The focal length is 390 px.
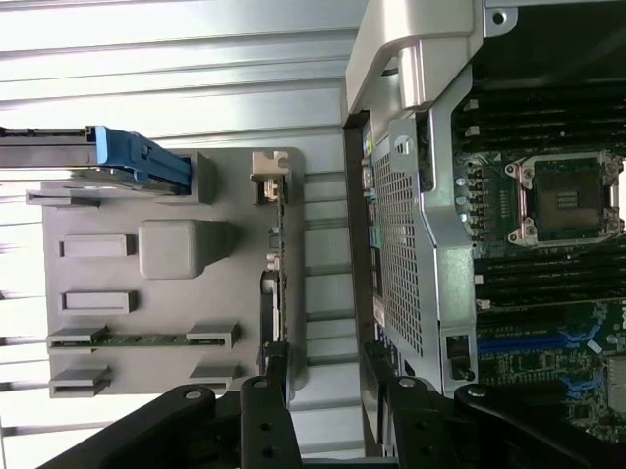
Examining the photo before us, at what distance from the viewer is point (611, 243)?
318 millimetres

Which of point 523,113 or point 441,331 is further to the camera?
point 523,113

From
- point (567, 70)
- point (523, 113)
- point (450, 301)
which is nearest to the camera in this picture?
point (450, 301)

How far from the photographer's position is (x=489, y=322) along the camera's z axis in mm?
317

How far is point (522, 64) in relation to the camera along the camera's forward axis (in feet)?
0.835

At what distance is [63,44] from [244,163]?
0.182 m

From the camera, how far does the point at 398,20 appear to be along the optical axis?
6.47 inches

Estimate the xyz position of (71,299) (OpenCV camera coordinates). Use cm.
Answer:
(-19.7, 5.3, 31.1)

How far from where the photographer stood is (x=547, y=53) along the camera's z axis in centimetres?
23.1

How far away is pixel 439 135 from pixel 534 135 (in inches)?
7.25

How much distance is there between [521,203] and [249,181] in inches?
8.83

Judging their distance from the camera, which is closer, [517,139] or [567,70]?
[567,70]

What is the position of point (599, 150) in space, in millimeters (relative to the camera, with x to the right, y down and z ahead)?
(235, -69, 315)

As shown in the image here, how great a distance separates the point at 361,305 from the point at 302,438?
133mm

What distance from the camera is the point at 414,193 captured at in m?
0.186

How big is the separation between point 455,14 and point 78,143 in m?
0.172

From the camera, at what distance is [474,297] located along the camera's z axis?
6.51 inches

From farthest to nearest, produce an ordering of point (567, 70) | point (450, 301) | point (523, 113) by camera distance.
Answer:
point (523, 113)
point (567, 70)
point (450, 301)

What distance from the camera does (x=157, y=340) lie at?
1.018ft

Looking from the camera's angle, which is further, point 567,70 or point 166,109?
point 166,109

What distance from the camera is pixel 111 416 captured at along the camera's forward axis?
0.333 meters

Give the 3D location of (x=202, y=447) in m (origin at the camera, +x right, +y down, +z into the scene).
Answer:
(-0.027, 0.051, 0.092)

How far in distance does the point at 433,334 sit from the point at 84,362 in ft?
0.975
